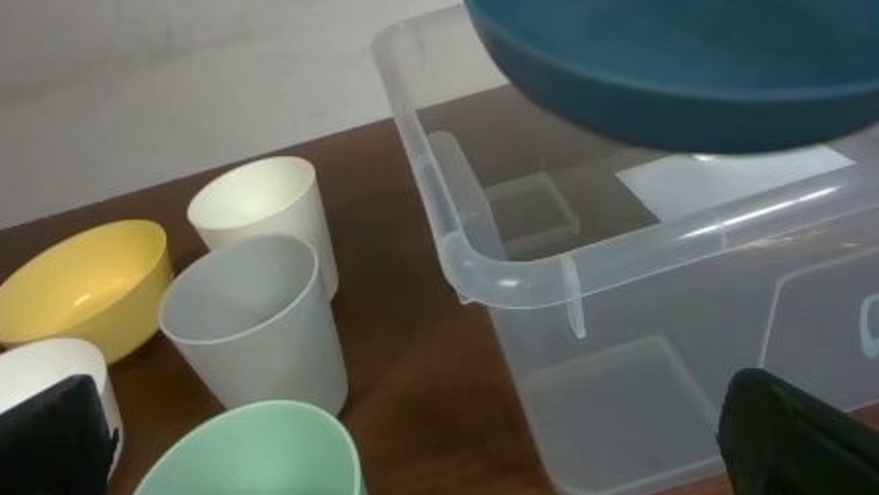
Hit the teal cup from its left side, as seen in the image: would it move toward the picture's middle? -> Yes
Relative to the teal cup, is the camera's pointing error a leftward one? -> No
